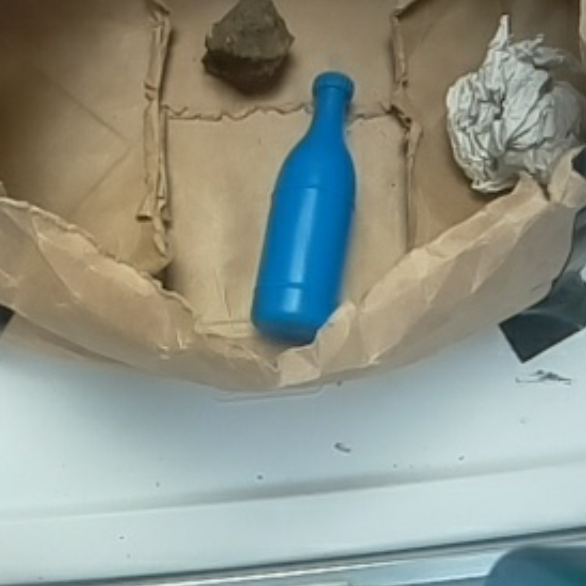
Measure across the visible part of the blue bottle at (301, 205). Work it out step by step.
Actual size ≈ 3.2 cm
Edges: (271, 201), (351, 214)
Size in the image = sqrt((351 - 271)^2 + (214 - 201)^2) = 81 px
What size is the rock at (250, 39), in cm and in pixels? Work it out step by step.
Actual size ≈ 3.6 cm
Edges: (227, 80), (272, 2)
Size in the image = sqrt((272 - 227)^2 + (80 - 2)^2) = 90 px
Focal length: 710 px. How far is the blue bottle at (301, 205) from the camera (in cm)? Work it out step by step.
Depth = focal length * actual size / size in the image = 710 * 3.2 / 81 = 28.0 cm
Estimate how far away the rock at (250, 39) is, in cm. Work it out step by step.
Depth = focal length * actual size / size in the image = 710 * 3.6 / 90 = 28.4 cm
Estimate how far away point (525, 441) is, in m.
0.292
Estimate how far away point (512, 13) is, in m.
0.293
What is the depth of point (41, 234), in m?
0.169
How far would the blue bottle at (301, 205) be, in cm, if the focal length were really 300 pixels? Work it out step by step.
Depth = focal length * actual size / size in the image = 300 * 3.2 / 81 = 11.9 cm
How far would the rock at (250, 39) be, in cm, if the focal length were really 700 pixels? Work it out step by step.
Depth = focal length * actual size / size in the image = 700 * 3.6 / 90 = 28.0 cm
